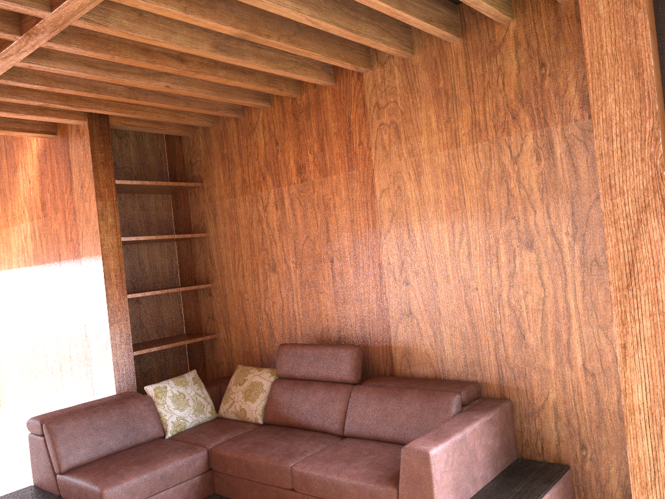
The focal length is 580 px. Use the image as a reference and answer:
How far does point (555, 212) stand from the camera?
2662 mm

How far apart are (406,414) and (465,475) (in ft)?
1.59

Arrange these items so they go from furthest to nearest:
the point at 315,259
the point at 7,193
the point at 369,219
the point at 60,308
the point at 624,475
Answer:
1. the point at 7,193
2. the point at 60,308
3. the point at 315,259
4. the point at 369,219
5. the point at 624,475

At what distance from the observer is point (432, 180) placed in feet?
10.1

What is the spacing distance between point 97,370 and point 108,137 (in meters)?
1.54

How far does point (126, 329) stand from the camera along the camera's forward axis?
3755 mm

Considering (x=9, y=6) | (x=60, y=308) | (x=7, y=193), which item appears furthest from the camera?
(x=7, y=193)

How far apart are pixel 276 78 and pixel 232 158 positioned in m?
0.82

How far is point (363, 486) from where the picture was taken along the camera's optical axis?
8.10 ft

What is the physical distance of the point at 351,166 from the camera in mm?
3405

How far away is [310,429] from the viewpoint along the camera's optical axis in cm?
323

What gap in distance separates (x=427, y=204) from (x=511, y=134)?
0.57 metres

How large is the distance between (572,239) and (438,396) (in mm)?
972

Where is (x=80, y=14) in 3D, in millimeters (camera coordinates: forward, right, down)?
(2205, -1002, -912)

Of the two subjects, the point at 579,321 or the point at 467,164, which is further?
the point at 467,164

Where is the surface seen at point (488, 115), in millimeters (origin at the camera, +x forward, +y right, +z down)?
(2843, 721, -675)

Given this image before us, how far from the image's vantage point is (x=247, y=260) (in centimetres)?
405

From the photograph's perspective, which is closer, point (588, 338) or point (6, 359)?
point (588, 338)

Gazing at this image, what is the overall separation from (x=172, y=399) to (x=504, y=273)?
6.96ft

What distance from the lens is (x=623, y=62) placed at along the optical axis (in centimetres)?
94

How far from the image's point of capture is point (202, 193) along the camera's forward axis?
14.2ft

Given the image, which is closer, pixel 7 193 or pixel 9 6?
pixel 9 6

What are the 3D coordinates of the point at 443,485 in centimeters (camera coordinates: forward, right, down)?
(230, 41, 93)
